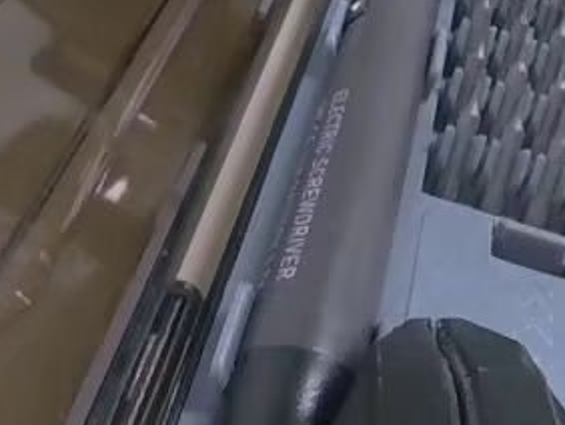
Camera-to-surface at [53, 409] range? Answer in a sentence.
The distance between the lens and the surface at [53, 409] is 10.5 cm.
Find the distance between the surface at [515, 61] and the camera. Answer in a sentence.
In this image, the depth of the surface at [515, 61] is roughly 14.3 cm.
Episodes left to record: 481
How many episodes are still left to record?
481 episodes
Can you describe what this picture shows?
A close-up of a case holding a dark grey cylindrical tool with printed lettering, next to rows of small metal bits, with a brown glossy surface to the left and a dark gripper finger at the bottom.
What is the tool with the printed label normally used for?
It is used for driving screws in or taking them out.
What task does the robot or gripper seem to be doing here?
Handling a tool kit
